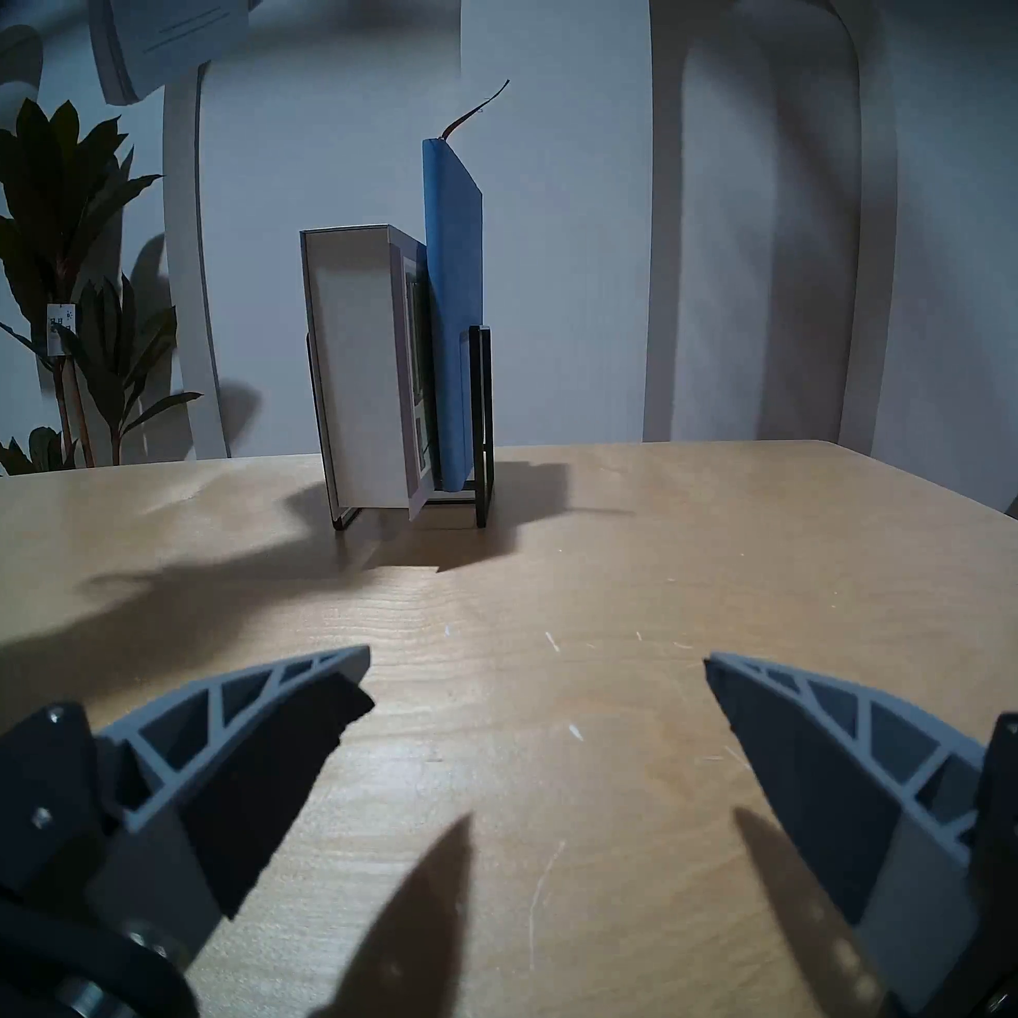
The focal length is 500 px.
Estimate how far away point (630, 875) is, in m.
0.129
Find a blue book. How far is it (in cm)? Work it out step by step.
Pixel: (455, 255)
Edge pixels: (450, 148), (465, 483)
Size in the image = sqrt((465 - 450)^2 + (483 - 148)^2) = 335 px
True size ≈ 21.0 cm
Depth = focal length * true size / size in the image = 500 * 21.0 / 335 = 31.3 cm
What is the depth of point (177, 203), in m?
1.181
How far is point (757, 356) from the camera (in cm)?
162.1
